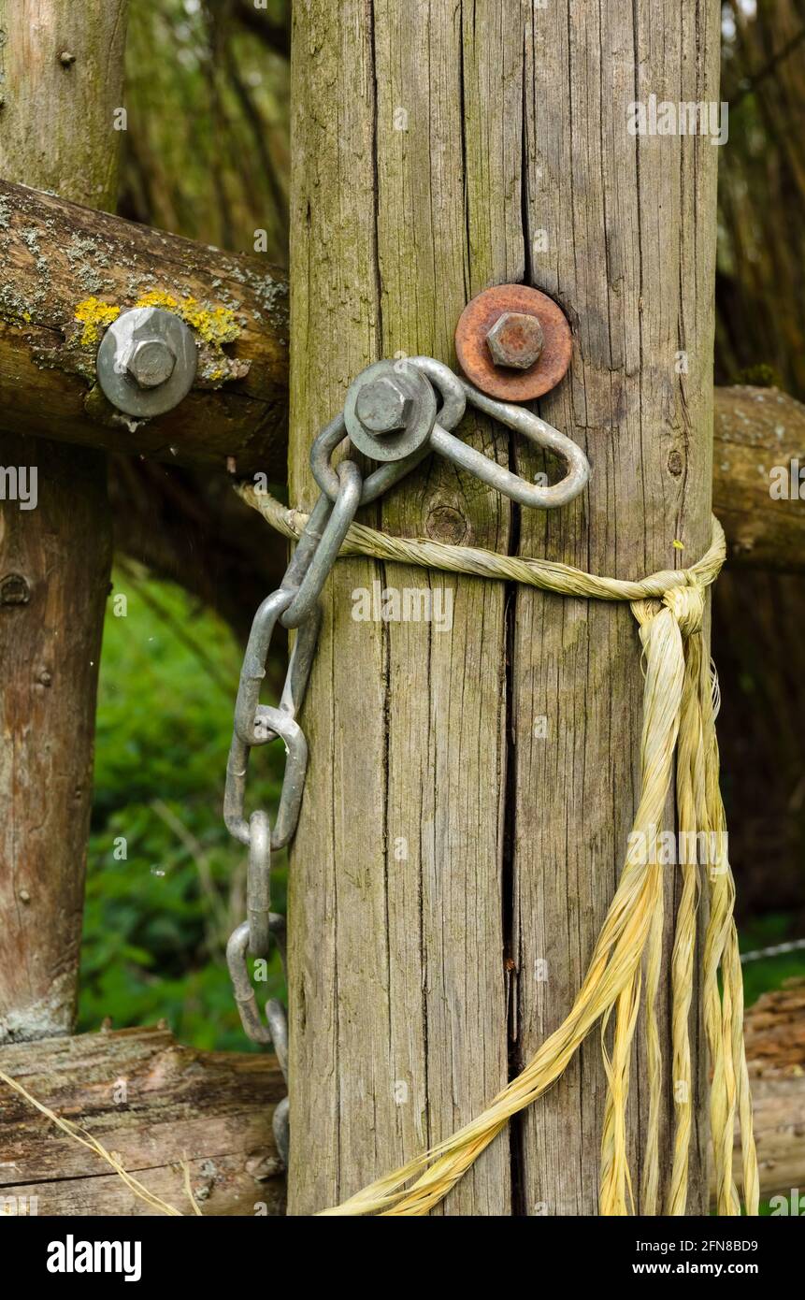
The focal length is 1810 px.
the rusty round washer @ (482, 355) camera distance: 67.0 centimetres
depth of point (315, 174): 70.3 centimetres
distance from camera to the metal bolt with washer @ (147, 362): 71.4 centimetres
